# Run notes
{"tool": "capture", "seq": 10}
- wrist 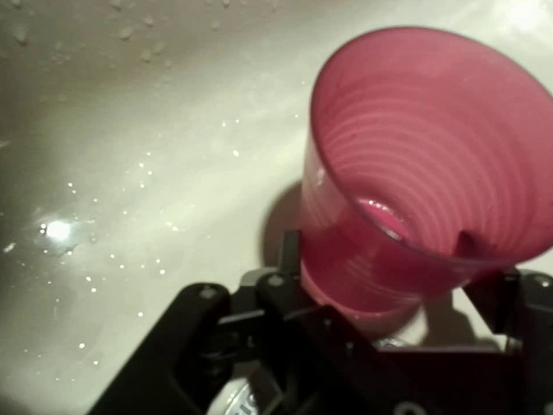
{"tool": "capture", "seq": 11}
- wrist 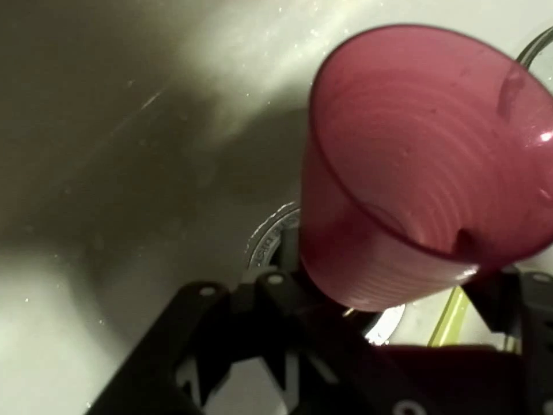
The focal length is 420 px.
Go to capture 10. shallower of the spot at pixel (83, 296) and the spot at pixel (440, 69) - The spot at pixel (440, 69).
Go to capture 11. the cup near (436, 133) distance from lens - 0.143 m.
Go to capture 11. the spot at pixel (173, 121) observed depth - 0.268 m.
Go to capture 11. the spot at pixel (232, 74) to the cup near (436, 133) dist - 0.163 m.
